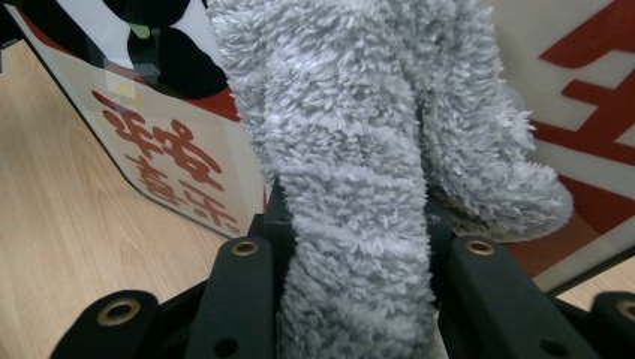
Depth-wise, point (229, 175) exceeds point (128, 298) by fourteen centimetres.
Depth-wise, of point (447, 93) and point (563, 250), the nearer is point (447, 93).
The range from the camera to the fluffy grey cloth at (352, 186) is seven centimetres.
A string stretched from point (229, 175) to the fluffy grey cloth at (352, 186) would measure fourteen centimetres.
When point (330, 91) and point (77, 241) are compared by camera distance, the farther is point (77, 241).
